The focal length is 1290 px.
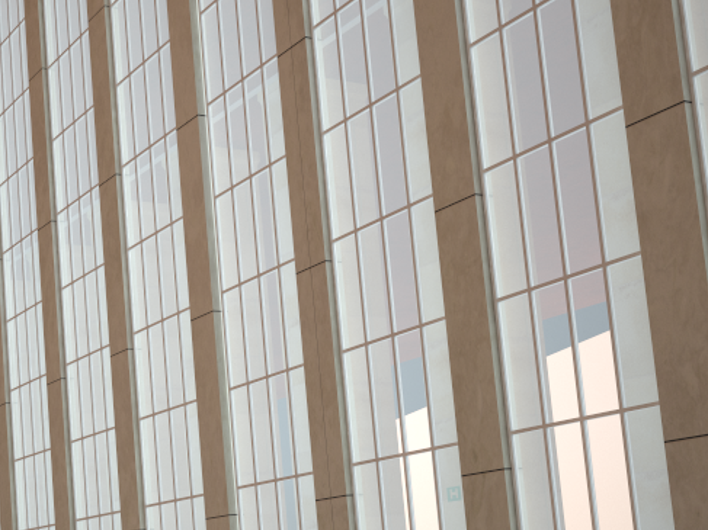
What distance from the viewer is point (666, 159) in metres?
14.4

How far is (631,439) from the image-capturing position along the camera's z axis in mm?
14577

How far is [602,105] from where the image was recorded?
15358mm

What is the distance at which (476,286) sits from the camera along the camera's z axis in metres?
16.6

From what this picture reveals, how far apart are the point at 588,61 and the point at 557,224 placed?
1.88m

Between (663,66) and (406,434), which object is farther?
(406,434)

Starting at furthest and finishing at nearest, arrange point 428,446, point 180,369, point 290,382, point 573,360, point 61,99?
point 61,99, point 180,369, point 290,382, point 428,446, point 573,360

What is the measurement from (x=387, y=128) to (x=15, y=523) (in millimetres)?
15433

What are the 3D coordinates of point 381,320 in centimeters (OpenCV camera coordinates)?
(38, 79, 1837)

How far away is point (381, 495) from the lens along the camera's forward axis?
18034mm

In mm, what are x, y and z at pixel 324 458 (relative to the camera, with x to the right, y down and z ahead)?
(-422, 2861, 18984)

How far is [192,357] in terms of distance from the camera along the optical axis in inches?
894

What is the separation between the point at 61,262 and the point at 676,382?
1681 cm

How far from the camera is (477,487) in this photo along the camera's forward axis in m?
16.3

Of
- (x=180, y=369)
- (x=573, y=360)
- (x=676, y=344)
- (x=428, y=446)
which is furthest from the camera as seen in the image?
(x=180, y=369)

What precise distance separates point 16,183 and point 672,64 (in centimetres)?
1921

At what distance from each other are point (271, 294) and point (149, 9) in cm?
717

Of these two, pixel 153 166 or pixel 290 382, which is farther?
pixel 153 166

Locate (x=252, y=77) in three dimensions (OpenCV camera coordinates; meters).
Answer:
(-1.70, -3.06, 21.62)

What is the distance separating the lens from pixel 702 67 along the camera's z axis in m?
14.2

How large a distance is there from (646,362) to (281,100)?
8.31 meters

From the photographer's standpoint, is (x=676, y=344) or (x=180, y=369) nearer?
(x=676, y=344)

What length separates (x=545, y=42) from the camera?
1618 cm
